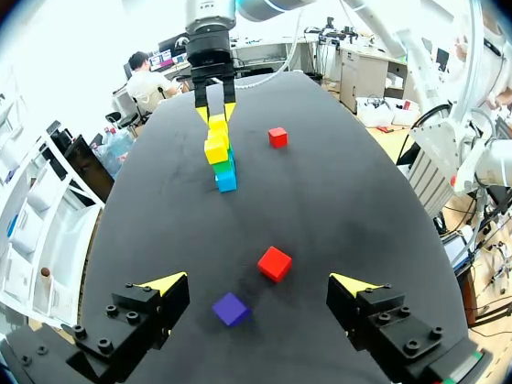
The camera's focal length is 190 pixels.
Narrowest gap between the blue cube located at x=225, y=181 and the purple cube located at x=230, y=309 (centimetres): 18.2 cm
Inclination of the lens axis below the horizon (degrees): 49 deg
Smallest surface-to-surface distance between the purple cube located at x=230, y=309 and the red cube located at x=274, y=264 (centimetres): 4.4 cm
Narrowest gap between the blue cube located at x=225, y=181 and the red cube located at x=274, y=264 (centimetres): 13.8 cm
